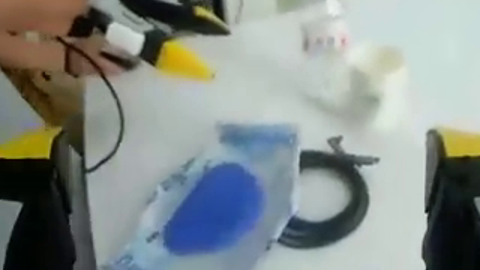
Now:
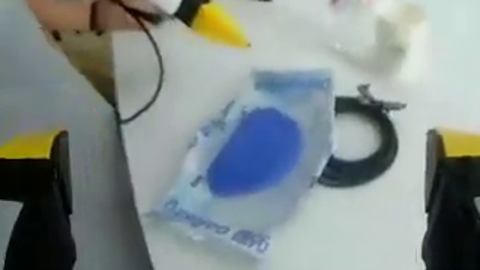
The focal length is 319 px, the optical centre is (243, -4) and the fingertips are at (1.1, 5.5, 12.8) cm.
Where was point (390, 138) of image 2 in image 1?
[360, 195]
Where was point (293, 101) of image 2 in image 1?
[256, 156]
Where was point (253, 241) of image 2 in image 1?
out of view
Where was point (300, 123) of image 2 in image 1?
[262, 181]
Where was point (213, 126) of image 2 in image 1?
[173, 181]
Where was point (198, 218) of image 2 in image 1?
out of view
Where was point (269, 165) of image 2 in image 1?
[227, 224]
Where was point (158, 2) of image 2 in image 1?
[121, 44]
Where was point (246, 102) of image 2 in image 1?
[210, 156]
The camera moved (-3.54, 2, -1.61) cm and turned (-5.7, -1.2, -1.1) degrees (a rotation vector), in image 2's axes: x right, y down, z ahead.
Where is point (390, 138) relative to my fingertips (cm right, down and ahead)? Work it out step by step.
Same point in image 1: (360, 195)
Lens distortion: too large to triangulate
Estimated depth ~ 26.0 cm
Right of the camera ~ 14.1 cm
Down from the camera ~ 13.6 cm
Offset = (right, down, depth) - fingertips = (14.1, 13.6, 26.0) - (1.1, 5.5, 12.8) = (13.0, 8.1, 13.2) cm
Between the fingers? no
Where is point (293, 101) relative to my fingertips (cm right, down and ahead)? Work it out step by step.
Same point in image 1: (256, 156)
Lens distortion: significant, but it mostly cancels in the depth
Without the rotation = (256, 156) rotated by (5.7, 1.2, 1.1) degrees = (259, 118)
Shift in x = 259 - 293 = -34 px
Pixels from centre = 259 - 243 = 16 px
Depth = (focal length * move right - pixels from centre * move ahead) / shift = (319 * (-3.54) - 16 * (-1.61)) / (-34) = (-1129.26 - (-25.76)) / (-34) = -1103.5 / (-34) = 32.5 cm
Right of the camera ~ 5.3 cm
Down from the camera ~ 11.1 cm
Offset = (right, down, depth) - fingertips = (5.3, 11.1, 32.5) - (1.1, 5.5, 12.8) = (4.2, 5.6, 19.7) cm
Between the fingers? no
